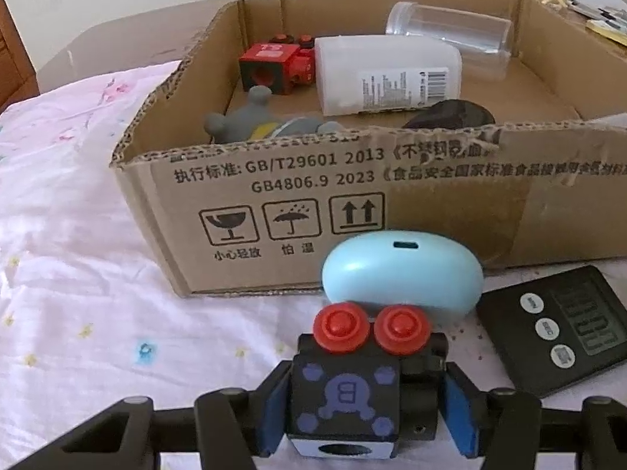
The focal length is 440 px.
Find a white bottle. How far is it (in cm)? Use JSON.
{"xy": [359, 72], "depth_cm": 23.0}
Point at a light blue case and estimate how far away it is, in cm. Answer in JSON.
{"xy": [379, 268], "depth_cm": 14.5}
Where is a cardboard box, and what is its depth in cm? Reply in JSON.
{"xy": [543, 186], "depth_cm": 15.7}
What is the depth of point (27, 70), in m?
0.425
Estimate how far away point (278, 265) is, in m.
0.177
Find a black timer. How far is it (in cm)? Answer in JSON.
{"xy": [558, 330], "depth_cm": 16.9}
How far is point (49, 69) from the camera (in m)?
0.425
